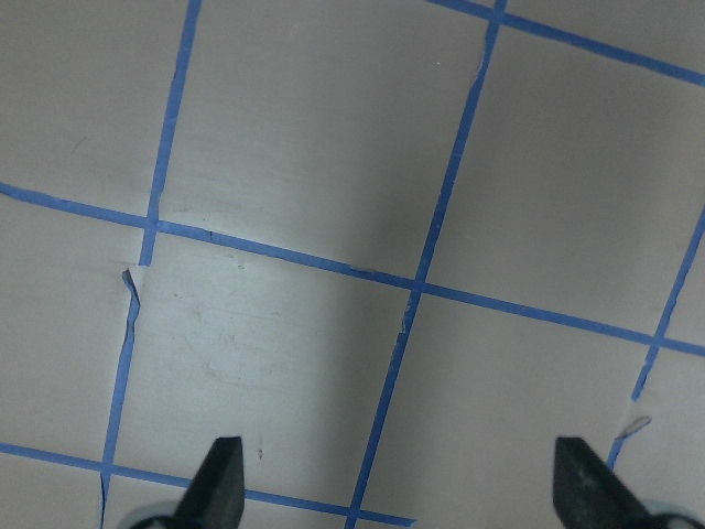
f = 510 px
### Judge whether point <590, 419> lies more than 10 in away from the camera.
yes

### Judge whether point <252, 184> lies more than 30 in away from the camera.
no

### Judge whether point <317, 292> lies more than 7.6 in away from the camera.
yes

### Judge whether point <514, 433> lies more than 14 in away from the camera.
yes

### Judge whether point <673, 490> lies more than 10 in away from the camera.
yes

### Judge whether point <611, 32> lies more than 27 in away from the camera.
no

